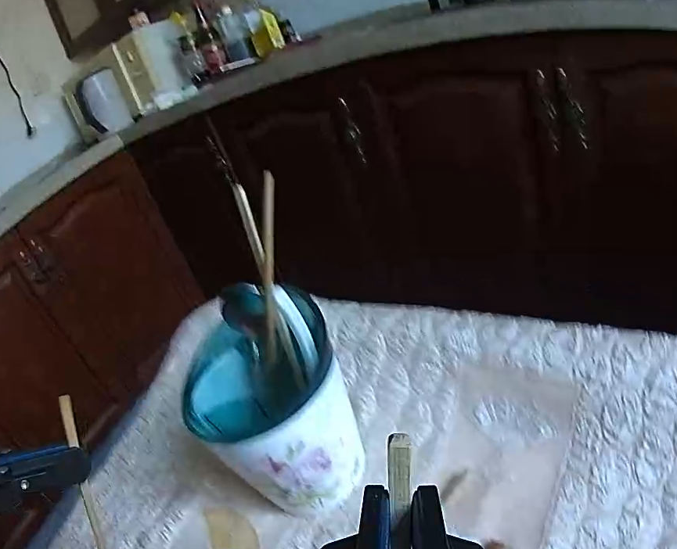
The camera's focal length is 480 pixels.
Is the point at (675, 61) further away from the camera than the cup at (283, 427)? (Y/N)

Y.

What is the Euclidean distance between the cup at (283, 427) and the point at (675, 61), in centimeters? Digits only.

76.8

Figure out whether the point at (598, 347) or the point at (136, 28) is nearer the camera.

point at (598, 347)

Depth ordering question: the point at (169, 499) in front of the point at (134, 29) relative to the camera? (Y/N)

Y.

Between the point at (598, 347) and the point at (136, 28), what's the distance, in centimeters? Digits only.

160.4

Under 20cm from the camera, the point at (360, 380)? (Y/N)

N.

